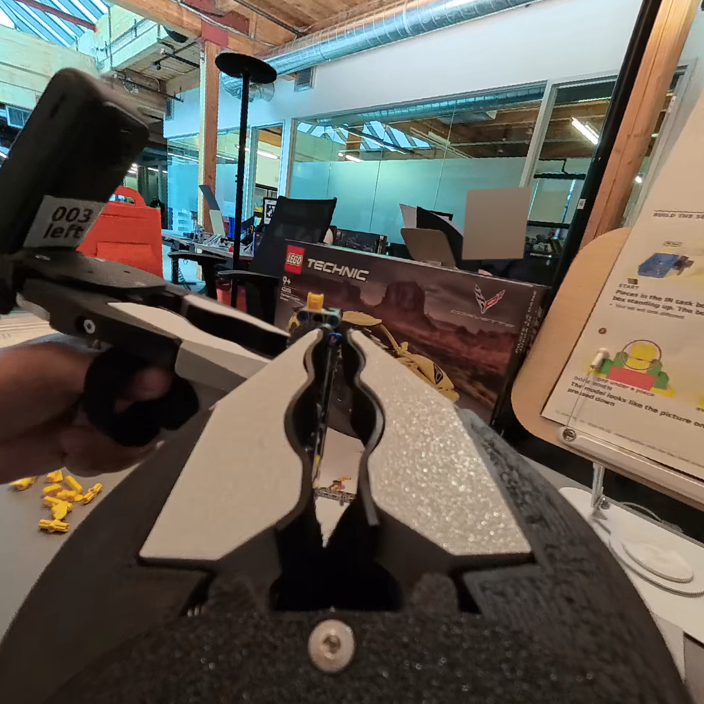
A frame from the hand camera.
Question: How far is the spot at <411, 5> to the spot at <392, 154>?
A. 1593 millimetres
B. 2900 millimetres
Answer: A

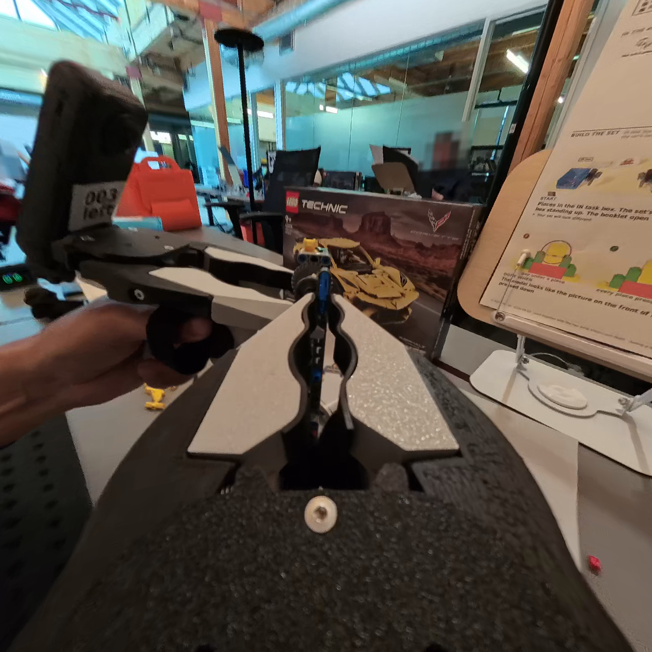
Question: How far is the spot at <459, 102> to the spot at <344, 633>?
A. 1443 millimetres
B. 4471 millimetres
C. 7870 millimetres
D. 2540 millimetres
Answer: B

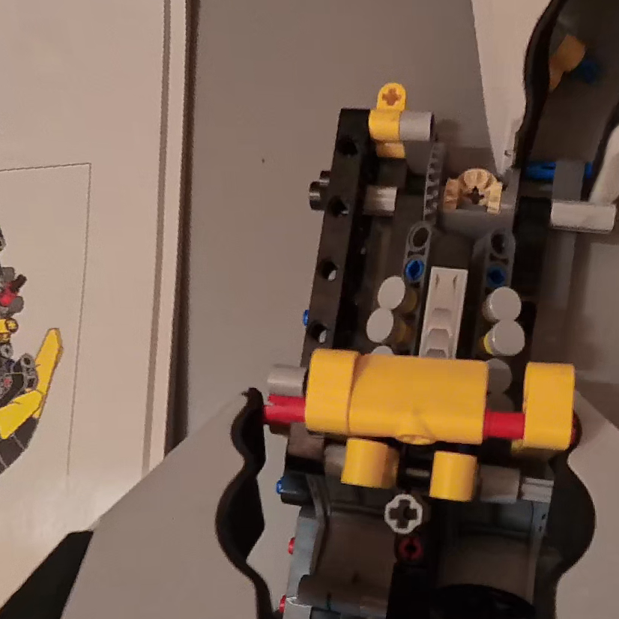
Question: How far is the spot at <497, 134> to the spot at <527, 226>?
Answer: 24 millimetres

